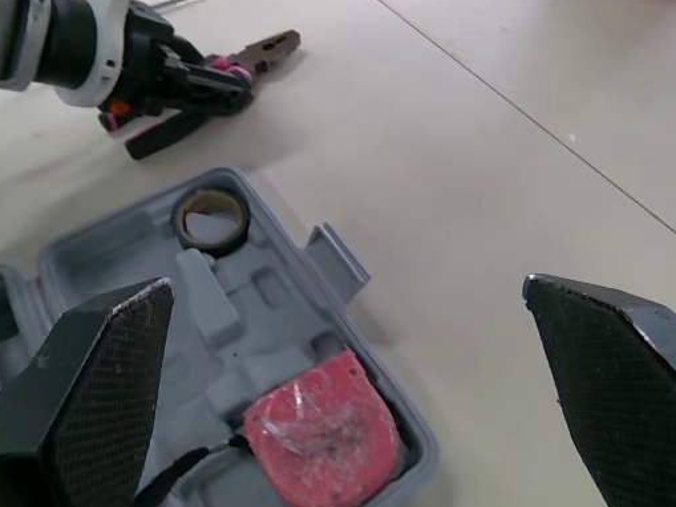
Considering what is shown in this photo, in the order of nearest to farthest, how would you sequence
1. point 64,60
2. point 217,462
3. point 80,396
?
point 80,396
point 217,462
point 64,60

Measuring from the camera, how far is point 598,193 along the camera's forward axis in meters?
0.306

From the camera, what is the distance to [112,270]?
0.891 ft

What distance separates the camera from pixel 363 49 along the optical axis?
38.8 cm

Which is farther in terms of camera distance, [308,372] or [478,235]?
[478,235]

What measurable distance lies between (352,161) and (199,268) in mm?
119

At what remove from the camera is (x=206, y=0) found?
42.6 cm

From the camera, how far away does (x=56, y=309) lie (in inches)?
9.77

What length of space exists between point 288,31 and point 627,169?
0.804 feet

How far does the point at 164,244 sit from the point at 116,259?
1.06 inches

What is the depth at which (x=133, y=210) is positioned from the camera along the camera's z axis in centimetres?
28.0

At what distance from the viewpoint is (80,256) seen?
10.71 inches

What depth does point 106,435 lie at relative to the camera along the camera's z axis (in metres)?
0.068

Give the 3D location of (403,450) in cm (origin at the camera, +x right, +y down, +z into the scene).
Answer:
(2.6, 8.0, 21.2)

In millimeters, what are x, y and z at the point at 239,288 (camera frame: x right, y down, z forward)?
(-51, 18, 264)

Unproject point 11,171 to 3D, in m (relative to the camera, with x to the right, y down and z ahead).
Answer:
(-0.213, -0.053, 0.322)

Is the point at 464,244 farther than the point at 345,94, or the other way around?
the point at 345,94

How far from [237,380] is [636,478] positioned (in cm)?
18.3

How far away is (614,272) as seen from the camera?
10.84 inches

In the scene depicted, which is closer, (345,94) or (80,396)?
(80,396)

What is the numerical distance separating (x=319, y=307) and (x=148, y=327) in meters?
0.165

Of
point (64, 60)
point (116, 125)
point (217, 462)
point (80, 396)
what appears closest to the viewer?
point (80, 396)

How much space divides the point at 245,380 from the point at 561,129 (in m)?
0.253
